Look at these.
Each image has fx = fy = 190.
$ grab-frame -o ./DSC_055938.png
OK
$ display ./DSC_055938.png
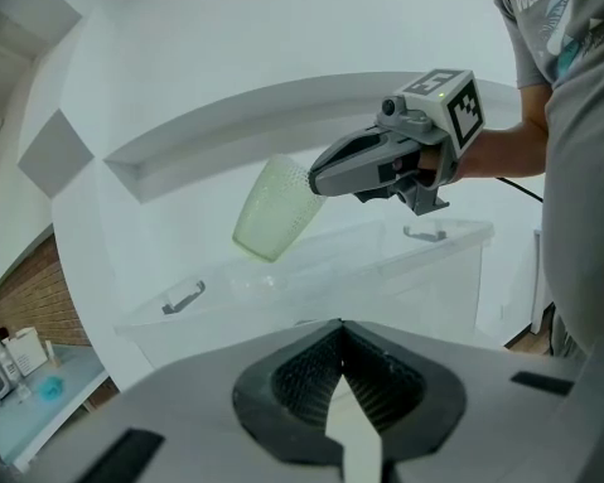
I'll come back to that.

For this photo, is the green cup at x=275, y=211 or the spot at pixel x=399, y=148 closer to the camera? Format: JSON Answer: {"estimate": "spot at pixel x=399, y=148"}
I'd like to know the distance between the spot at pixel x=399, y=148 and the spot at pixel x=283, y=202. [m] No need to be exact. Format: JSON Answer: {"estimate_m": 0.12}
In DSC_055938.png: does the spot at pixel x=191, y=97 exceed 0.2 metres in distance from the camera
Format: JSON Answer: {"estimate": true}
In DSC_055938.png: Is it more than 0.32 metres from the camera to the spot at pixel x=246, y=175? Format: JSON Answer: {"estimate": true}
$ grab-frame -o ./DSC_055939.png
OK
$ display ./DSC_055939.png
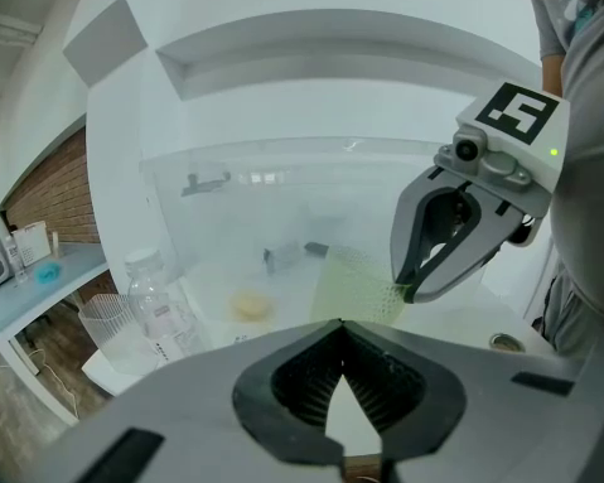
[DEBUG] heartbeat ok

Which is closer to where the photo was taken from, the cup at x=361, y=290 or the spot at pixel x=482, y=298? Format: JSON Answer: {"estimate": "cup at x=361, y=290"}
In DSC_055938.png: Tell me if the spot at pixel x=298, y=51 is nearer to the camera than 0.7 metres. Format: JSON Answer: {"estimate": true}
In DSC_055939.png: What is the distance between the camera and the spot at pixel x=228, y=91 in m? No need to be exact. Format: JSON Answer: {"estimate_m": 0.56}
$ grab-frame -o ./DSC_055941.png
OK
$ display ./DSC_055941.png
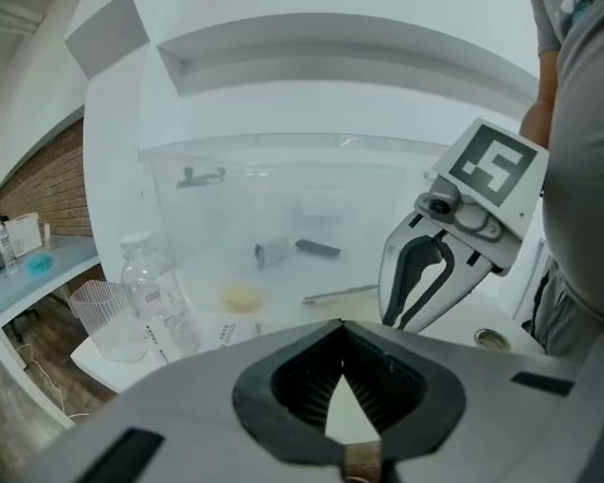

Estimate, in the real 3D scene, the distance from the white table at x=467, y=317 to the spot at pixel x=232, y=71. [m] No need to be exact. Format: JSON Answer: {"estimate_m": 1.00}
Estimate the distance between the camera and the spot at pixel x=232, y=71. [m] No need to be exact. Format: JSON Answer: {"estimate_m": 0.54}
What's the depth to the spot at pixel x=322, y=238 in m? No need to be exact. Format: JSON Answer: {"estimate_m": 0.51}
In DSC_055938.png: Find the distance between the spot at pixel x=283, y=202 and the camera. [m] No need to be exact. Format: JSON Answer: {"estimate_m": 0.19}
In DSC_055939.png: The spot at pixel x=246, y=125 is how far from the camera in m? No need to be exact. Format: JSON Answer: {"estimate_m": 0.60}
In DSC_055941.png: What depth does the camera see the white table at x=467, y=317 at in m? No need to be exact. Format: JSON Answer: {"estimate_m": 0.27}
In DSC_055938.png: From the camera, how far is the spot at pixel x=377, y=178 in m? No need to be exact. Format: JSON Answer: {"estimate_m": 0.16}
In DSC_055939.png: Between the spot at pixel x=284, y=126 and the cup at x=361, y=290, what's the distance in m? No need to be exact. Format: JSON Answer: {"estimate_m": 0.63}
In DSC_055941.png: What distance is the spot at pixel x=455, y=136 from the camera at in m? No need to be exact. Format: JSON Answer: {"estimate_m": 0.51}
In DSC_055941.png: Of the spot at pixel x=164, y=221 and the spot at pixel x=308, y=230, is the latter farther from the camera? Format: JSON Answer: {"estimate": true}
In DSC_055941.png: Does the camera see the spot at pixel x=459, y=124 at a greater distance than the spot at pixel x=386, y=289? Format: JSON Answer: {"estimate": true}
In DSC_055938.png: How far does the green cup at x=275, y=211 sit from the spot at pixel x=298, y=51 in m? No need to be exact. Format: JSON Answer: {"estimate_m": 0.54}
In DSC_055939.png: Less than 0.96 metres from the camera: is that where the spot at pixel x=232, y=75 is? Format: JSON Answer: {"estimate": true}
